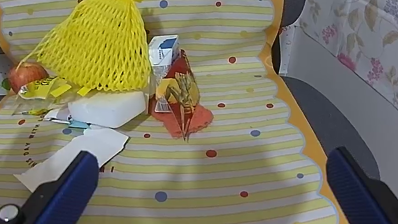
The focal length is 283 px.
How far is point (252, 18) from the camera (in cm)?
52.7
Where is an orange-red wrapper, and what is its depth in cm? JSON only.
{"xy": [181, 105], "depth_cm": 37.6}
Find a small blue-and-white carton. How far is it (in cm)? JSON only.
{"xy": [163, 50], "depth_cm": 38.6}
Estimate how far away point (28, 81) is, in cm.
46.5
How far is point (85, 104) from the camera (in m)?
0.372
